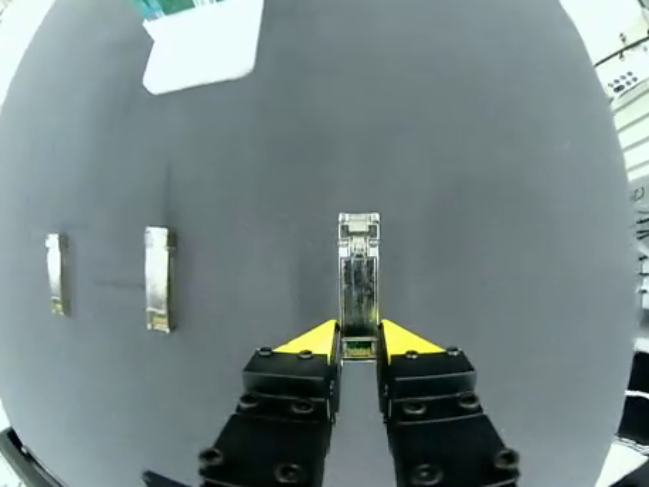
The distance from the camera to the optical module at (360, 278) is 11.7 centimetres.
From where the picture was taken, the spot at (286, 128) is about 15.7 centimetres away.
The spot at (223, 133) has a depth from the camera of 15.9 centimetres.
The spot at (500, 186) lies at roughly 14.9 centimetres from the camera.
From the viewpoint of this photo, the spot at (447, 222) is 15.0 centimetres away.
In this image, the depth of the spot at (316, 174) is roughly 15.5 centimetres.
